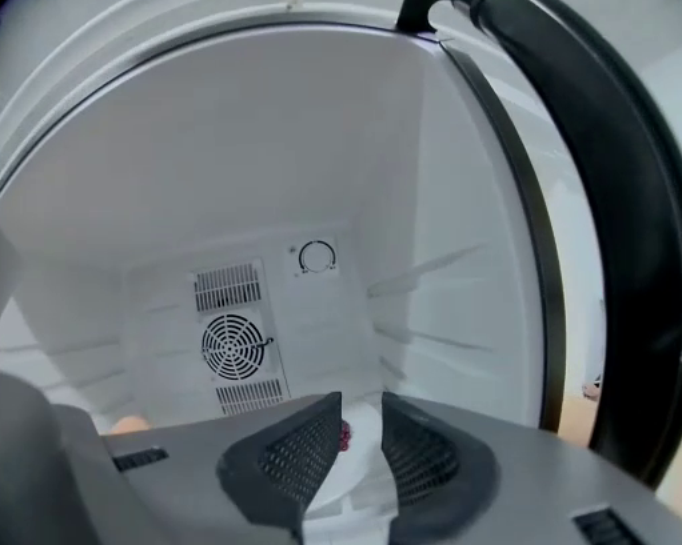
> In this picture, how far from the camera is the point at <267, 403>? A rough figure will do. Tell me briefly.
22 cm.
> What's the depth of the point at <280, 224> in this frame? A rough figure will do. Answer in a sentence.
It's 24 cm away.
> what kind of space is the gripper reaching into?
a white, fridge-like compartment
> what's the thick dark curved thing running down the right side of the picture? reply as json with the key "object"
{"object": "black hose or cable"}
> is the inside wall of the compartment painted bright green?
no, it's white or light grey
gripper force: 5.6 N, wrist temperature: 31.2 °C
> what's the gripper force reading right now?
5.6 N
